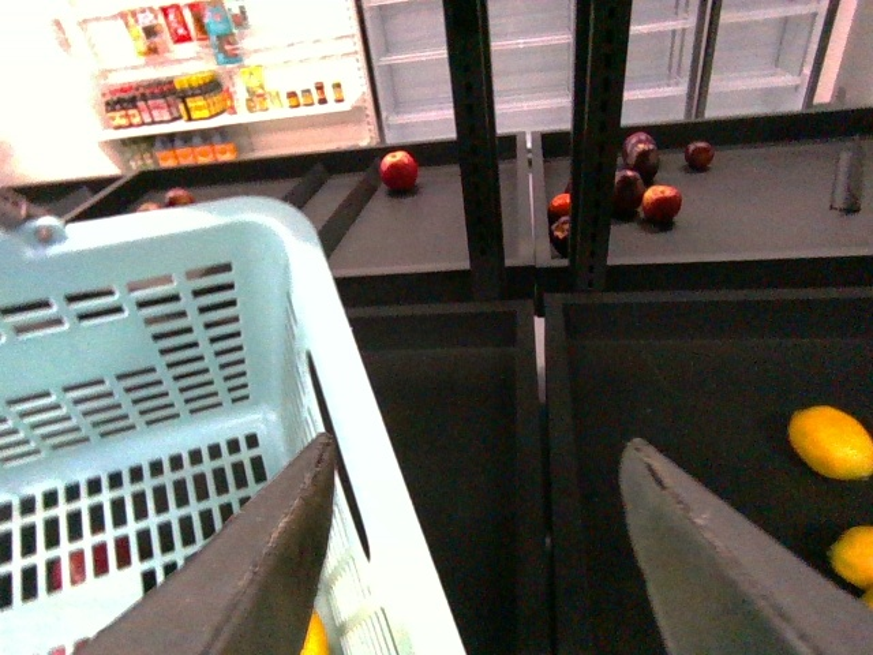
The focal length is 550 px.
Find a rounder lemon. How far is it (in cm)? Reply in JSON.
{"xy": [850, 553], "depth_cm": 47.8}
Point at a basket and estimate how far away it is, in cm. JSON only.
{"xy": [171, 341], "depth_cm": 33.1}
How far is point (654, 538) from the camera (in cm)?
8.7
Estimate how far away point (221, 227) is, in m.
0.29
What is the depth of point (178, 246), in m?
0.29
